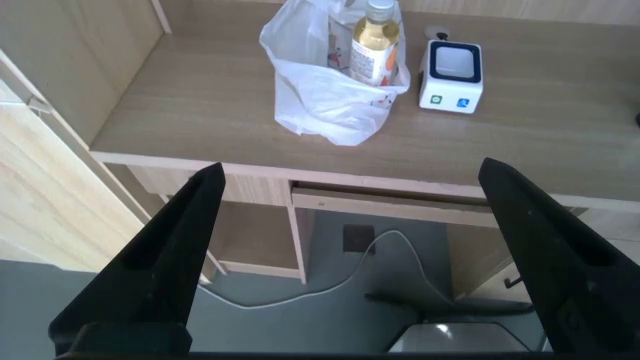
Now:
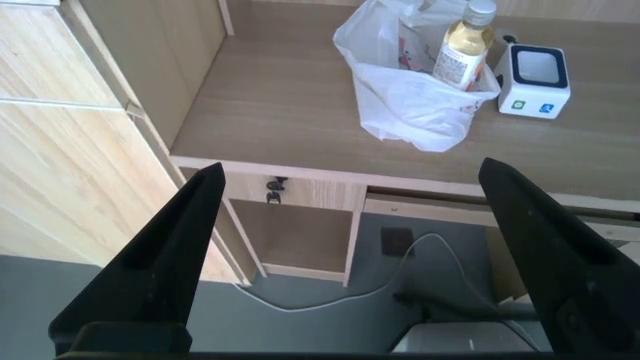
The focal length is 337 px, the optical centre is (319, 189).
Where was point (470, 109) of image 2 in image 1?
[383, 103]
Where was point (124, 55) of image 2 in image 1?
[19, 50]
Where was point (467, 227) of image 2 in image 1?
[428, 224]
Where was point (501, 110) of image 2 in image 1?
[421, 105]
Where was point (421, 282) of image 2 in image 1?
[379, 278]
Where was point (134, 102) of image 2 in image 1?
[38, 97]
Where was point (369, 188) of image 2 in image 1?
[293, 183]
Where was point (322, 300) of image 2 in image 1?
[280, 297]
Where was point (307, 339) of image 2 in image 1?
[263, 336]
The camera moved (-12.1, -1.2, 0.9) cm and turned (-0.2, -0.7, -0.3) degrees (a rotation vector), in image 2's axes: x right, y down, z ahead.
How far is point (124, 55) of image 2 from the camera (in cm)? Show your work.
Match in image 1: (19, 50)
Lens distortion: small
Corrected for the turn = (19, 50) rotated by (0.2, 0.7, 0.3) degrees = (27, 49)
Shift in x = 27 - 124 = -97 px
Pixels from centre = 27 - 319 = -292 px
Depth = (focal length · move right - pixels from centre · move ahead) / shift = (337 · (-12.1) - (-292) · 0.9) / (-97) = (-4077.7 - (-262.8)) / (-97) = -3814.9 / (-97) = 39.3 cm
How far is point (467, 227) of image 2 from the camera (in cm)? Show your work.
Match in image 1: (428, 224)
Lens distortion: small
Corrected for the turn = (428, 224) rotated by (0.2, 0.7, 0.3) degrees = (432, 224)
Shift in x = 432 - 467 = -35 px
Pixels from centre = 432 - 319 = 113 px
Depth = (focal length · move right - pixels from centre · move ahead) / shift = (337 · (-12.1) - 113 · 0.9) / (-35) = (-4077.7 - 101.7) / (-35) = -4179.4 / (-35) = 119.4 cm
